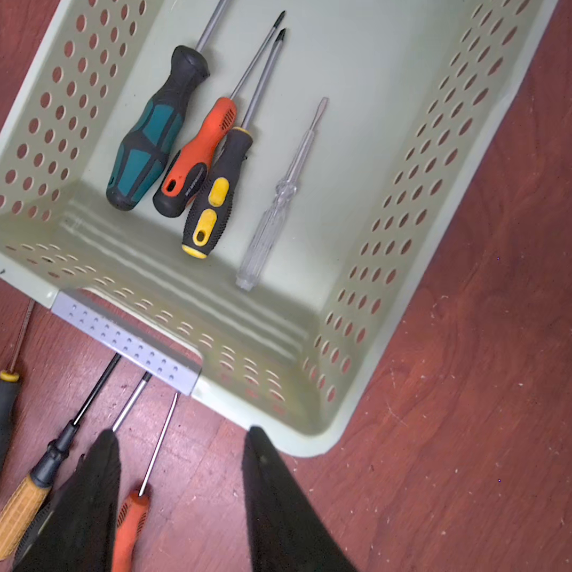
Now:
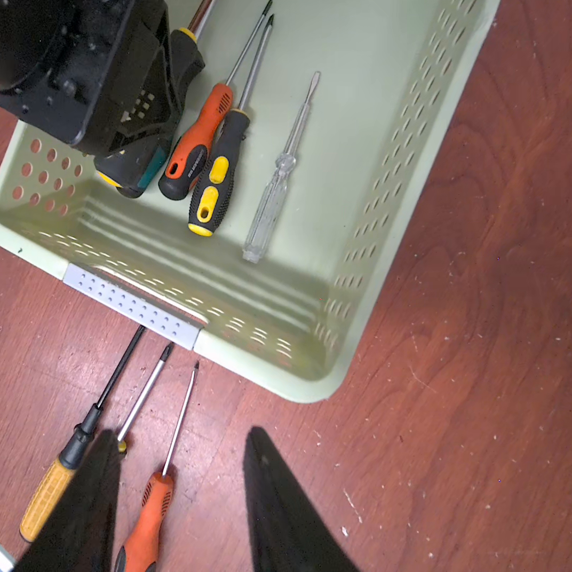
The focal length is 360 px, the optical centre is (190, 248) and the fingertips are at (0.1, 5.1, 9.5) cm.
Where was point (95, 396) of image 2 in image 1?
[71, 411]
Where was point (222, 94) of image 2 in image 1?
[226, 109]
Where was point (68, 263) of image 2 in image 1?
[57, 291]
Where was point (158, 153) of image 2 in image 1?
[155, 166]
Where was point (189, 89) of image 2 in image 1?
[191, 99]
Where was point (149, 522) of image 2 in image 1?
[124, 543]
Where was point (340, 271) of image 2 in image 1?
[332, 307]
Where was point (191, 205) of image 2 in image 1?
[186, 225]
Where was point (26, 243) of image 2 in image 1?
[9, 263]
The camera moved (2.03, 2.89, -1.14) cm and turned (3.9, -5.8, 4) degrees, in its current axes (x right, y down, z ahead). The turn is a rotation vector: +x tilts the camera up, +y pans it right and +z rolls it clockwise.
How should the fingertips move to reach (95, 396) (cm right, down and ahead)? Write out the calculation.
Match in image 1: (71, 411)
Lens distortion: small
With the camera's turn undone = (71, 411) rotated by (-3.9, 5.8, -4) degrees = (119, 443)
Disparity in y = 443 - 396 = 47 px
Pixels from centre = 443 - 248 = 195 px
Depth = (focal length * move down - pixels from centre * move ahead) / disparity = (360 * 2.89 - 195 * (-1.14)) / 47 = (1040.4 - (-222.3)) / 47 = 1262.7 / 47 = 26.9 cm
Right of the camera: about -7.1 cm
Down from the camera: about 10.3 cm
From the fingertips = (right, down, depth) - fingertips = (-7.1, 10.3, 26.9) - (0.1, 5.1, 9.5) = (-7.2, 5.2, 17.4) cm
If I closed now, would that point be between the fingertips? no
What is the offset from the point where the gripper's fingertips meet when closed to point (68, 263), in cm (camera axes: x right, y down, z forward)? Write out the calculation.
Match in image 1: (57, 291)
Lens distortion: small
With the camera's turn undone = (57, 291) rotated by (-3.9, 5.8, -4) degrees = (100, 322)
Disparity in y = 322 - 263 = 59 px
Pixels from centre = 322 - 248 = 74 px
Depth = (focal length * move down - pixels from centre * move ahead) / disparity = (360 * 2.89 - 74 * (-1.14)) / 59 = (1040.4 - (-84.36)) / 59 = 1124.76 / 59 = 19.1 cm
Right of the camera = (x - centre x) * depth / focal length = (68 - 190) * 19.1 / 360 = -6.5 cm
Down from the camera = (y - centre y) * depth / focal length = (263 - 248) * 19.1 / 360 = 0.8 cm
From the fingertips = (right, down, depth) - fingertips = (-6.5, 0.8, 19.1) - (0.1, 5.1, 9.5) = (-6.6, -4.3, 9.6) cm
If I closed now, would that point be between the fingertips? no
